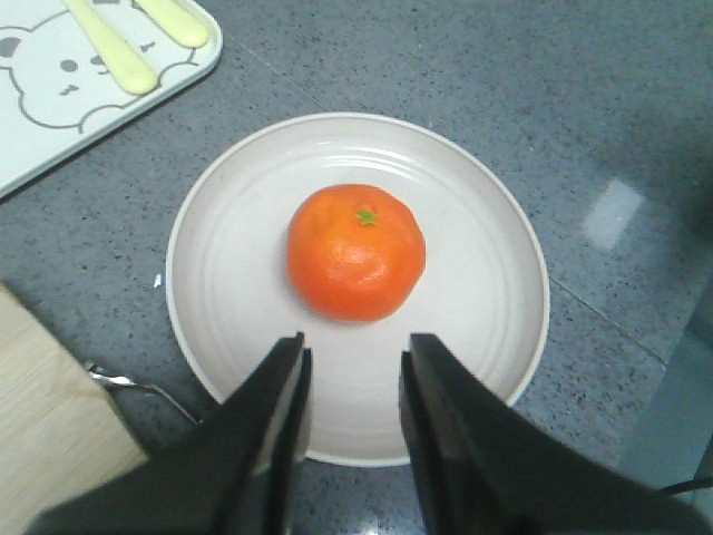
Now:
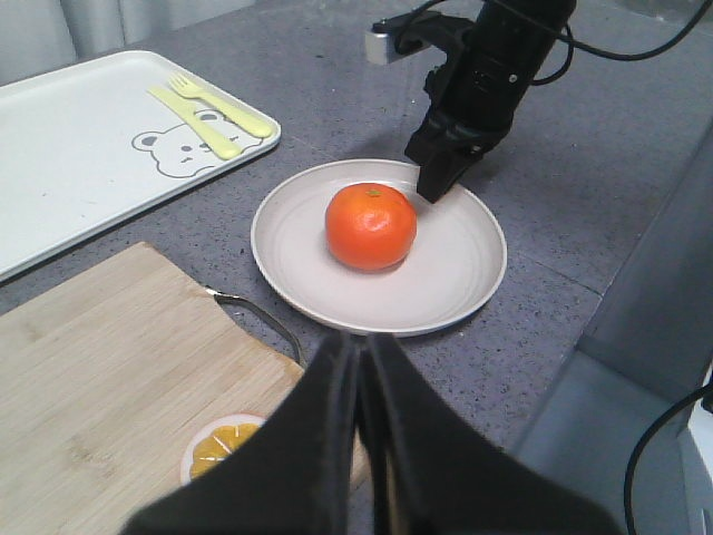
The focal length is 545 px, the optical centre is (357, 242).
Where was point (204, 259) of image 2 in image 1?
[97, 295]
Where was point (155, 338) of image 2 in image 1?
[9, 487]
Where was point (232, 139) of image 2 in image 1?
[144, 49]
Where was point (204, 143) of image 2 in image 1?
[98, 55]
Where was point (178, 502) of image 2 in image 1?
on the gripper
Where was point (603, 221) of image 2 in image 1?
[677, 228]
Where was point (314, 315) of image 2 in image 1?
hidden
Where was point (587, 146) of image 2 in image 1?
[665, 86]
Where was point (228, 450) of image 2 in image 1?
out of view
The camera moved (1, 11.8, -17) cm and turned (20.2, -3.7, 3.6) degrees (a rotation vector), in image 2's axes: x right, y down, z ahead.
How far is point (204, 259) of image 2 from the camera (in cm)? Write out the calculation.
In image 1: (97, 295)
Lens distortion: small
Without the rotation = (97, 295) rotated by (-20.2, 3.7, -3.6) degrees = (124, 517)
Shift in y = 517 − 259 = 258 px
Pixels from centre = 517 − 242 = 275 px
Depth = (focal length × move down − pixels from centre × move ahead) / shift = (545 × 11.8 − 275 × (-17)) / 258 = (6431 − (-4675)) / 258 = 11106 / 258 = 43.0 cm
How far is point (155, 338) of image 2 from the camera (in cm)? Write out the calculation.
In image 1: (9, 487)
Lens distortion: small
Without the rotation = (9, 487) rotated by (-20.2, 3.7, -3.6) degrees = (-4, 785)
Shift in y = 785 − 338 = 447 px
Pixels from centre = 785 − 242 = 543 px
Depth = (focal length × move down − pixels from centre × move ahead) / shift = (545 × 11.8 − 543 × (-17)) / 447 = (6431 − (-9231)) / 447 = 15662 / 447 = 35.0 cm
